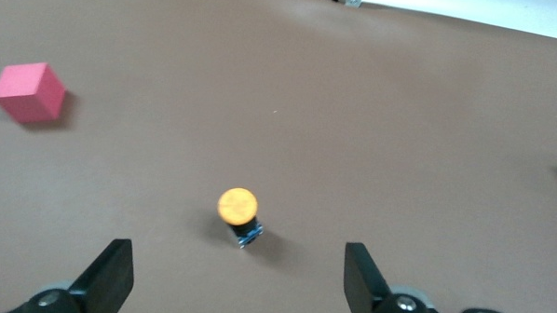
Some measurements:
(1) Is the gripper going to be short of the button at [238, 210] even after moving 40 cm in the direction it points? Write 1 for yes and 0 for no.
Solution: 0
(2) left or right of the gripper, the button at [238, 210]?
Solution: Confirmed: left.
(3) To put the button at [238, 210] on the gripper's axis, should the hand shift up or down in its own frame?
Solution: Move down.
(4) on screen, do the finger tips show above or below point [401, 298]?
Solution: In the 2D image, the finger tips are above point [401, 298].
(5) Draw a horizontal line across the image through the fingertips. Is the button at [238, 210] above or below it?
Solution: In the image, the button at [238, 210] is above the fingertips.
